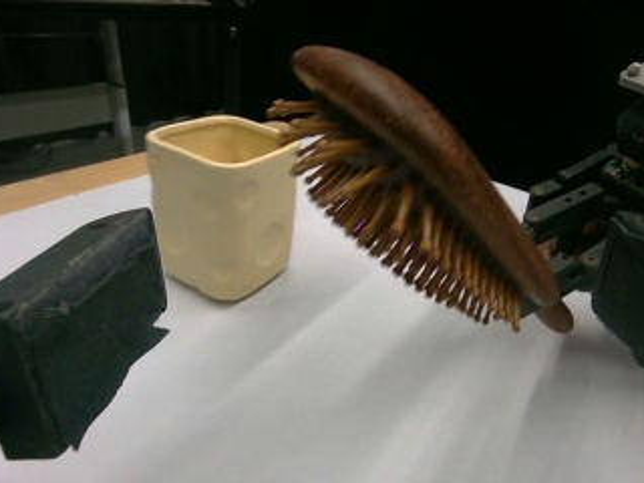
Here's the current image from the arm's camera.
Query: Between the cream square cup near [224, 186] and the brown wooden hairbrush near [477, 262], which would min() with key set to pixel x return, the brown wooden hairbrush near [477, 262] or the cream square cup near [224, 186]?
Result: The cream square cup.
Query: If this image were a map with north pointing down, which of the brown wooden hairbrush near [477, 262] or the cream square cup near [224, 186] would lie further north?
Result: The brown wooden hairbrush.
Query: Does the brown wooden hairbrush near [477, 262] sit sideways between the cream square cup near [224, 186] and the image's left edge?
Result: No.
